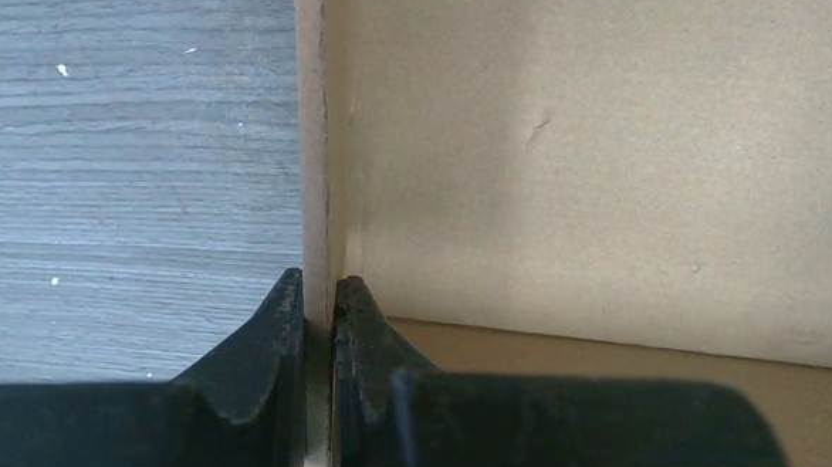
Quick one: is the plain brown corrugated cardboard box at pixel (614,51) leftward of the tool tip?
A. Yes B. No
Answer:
B. No
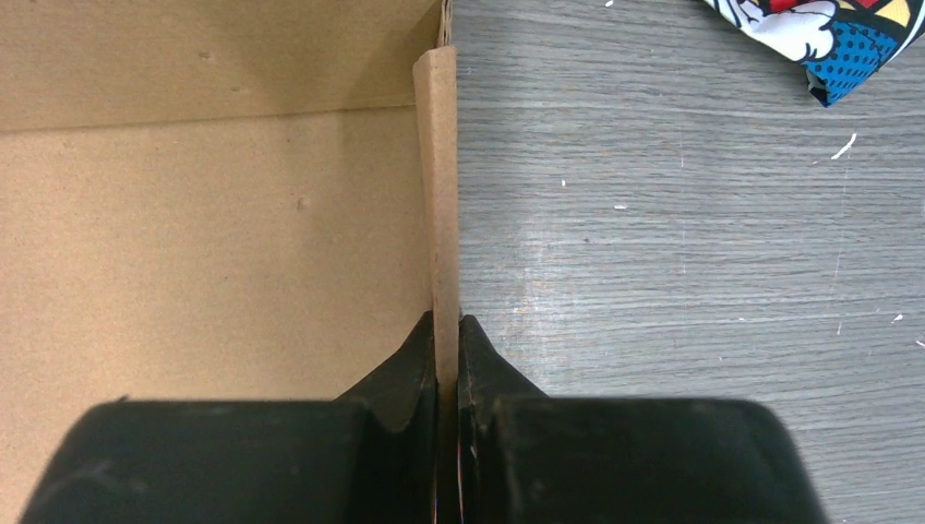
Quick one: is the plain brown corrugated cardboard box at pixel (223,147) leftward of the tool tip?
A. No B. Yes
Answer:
B. Yes
